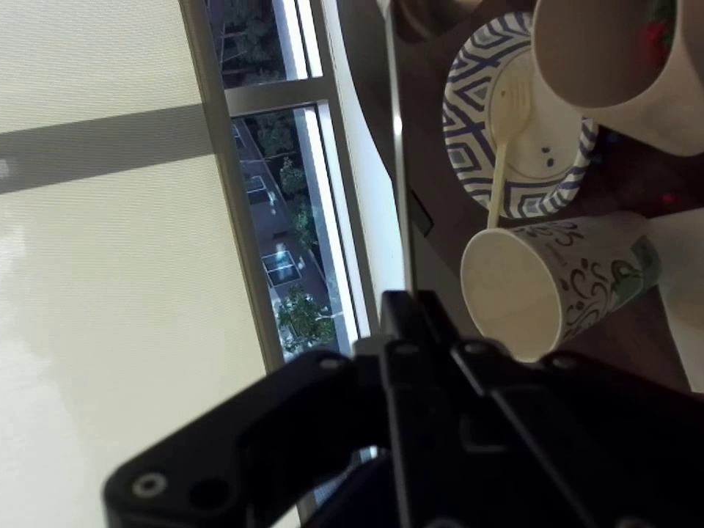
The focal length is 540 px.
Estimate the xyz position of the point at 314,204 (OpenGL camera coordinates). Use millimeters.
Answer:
(-82, 130, -1172)

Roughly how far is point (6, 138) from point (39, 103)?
6.8 cm

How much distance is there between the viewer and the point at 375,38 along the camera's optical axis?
0.59 m

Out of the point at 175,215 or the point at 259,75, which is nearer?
the point at 175,215

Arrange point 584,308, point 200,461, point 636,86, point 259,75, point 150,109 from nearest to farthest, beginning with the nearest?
point 200,461
point 636,86
point 584,308
point 150,109
point 259,75

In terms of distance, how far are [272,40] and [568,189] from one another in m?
0.87

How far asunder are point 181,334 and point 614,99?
0.77 m

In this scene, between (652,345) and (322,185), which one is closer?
(652,345)

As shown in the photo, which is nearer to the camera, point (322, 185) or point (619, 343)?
point (619, 343)

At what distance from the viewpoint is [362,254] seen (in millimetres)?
1133

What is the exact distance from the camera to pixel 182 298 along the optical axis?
2.921 feet

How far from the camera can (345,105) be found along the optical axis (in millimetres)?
1052

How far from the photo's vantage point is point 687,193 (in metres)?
0.35

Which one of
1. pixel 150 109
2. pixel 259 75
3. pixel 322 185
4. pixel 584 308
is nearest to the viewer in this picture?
pixel 584 308

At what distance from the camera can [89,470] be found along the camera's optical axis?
0.85 m

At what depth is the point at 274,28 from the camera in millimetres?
1092

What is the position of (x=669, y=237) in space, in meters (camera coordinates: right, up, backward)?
(0.205, 0.017, -0.368)

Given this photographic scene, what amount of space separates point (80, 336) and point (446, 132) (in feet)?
2.15

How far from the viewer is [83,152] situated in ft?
2.59

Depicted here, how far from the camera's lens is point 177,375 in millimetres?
902

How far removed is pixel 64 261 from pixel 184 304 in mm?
199

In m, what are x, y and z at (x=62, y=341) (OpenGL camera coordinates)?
(-0.450, -0.121, -0.805)

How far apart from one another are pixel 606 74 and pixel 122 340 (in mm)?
786
